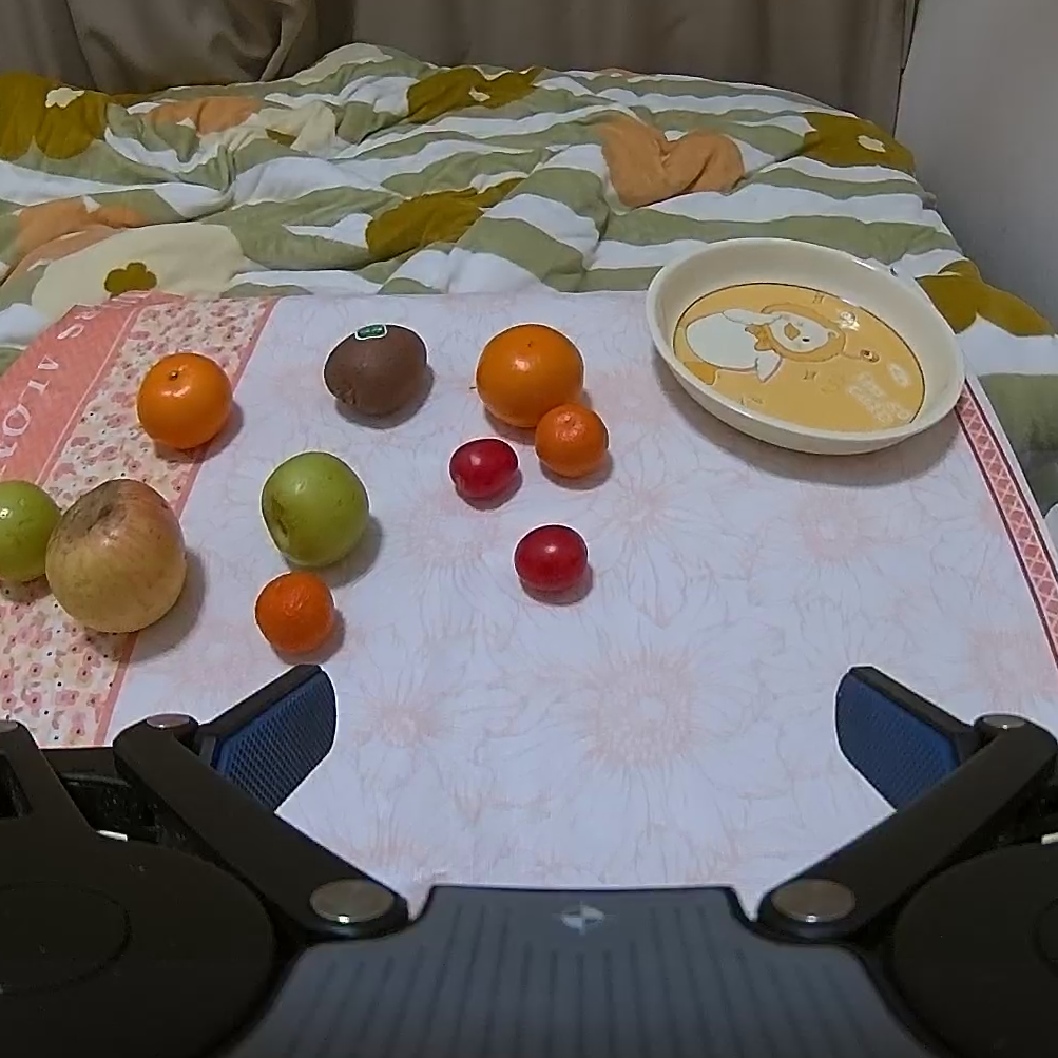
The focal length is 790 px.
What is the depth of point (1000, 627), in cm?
35.2
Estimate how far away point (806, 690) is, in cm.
33.5
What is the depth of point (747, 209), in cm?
98.5
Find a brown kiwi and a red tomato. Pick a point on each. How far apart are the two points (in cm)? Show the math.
Brown kiwi: at (378, 368), depth ≈ 42.1 cm
Red tomato: at (554, 554), depth ≈ 35.4 cm
Gap in the image plane ≈ 13.7 cm
Depth gap = 42.1 - 35.4 = 6.7 cm
Straight-line distance = √(gap in the image plane² + depth gap²) = √(13.7² + 6.7²) = 15.3 cm
